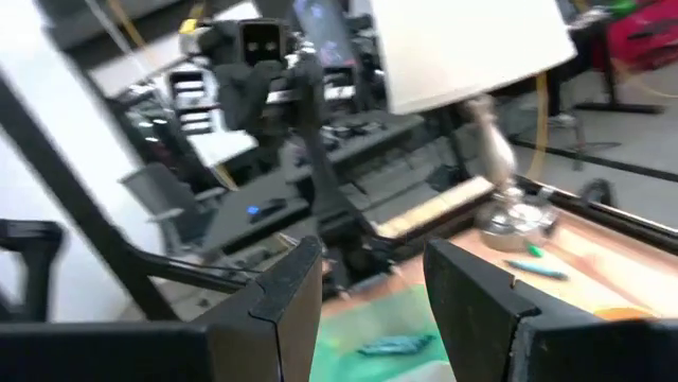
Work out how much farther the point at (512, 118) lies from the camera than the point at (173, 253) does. ~0.61 m
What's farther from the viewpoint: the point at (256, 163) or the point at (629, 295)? The point at (256, 163)
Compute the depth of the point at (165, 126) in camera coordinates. ~3.30 m
